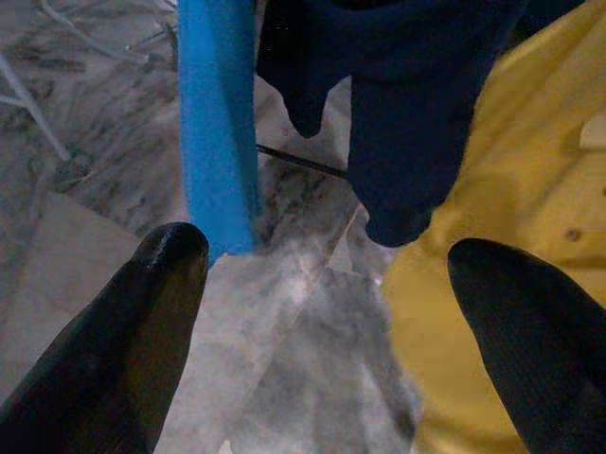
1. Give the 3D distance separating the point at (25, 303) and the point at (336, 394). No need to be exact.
Best guess: 24 inches.
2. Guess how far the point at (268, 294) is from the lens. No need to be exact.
Roughly 32 inches from the viewpoint.
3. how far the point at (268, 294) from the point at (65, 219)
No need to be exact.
Best guess: 18 inches.
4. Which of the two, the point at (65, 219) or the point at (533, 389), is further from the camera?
The point at (65, 219) is deeper.
